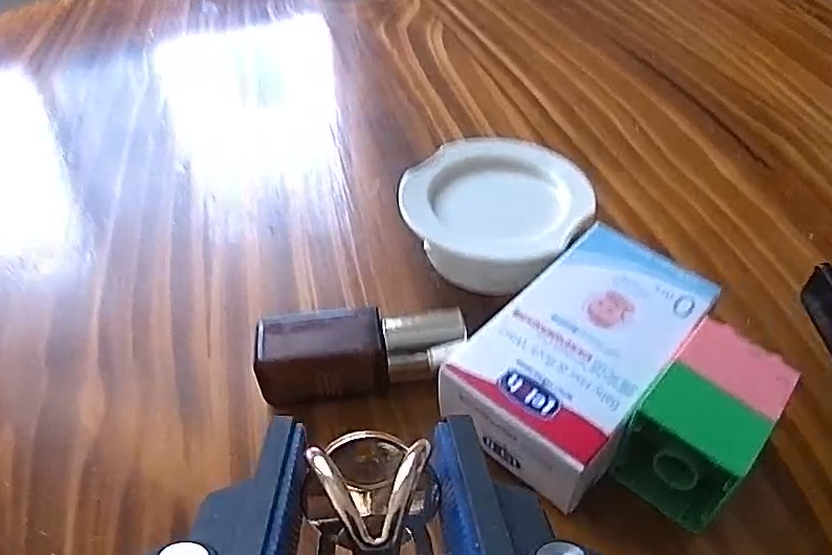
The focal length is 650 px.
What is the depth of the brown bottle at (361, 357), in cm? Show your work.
Real span ≈ 2.5 cm
Opposite edges: (355, 308), (366, 395)
Span in the image = sqrt((366 - 355)^2 + (395 - 308)^2) = 88 px
Depth = focal length * real span / span in the image = 650 * 2.5 / 88 = 18.5 cm
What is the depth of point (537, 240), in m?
0.192
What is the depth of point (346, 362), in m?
0.172
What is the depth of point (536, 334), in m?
0.161
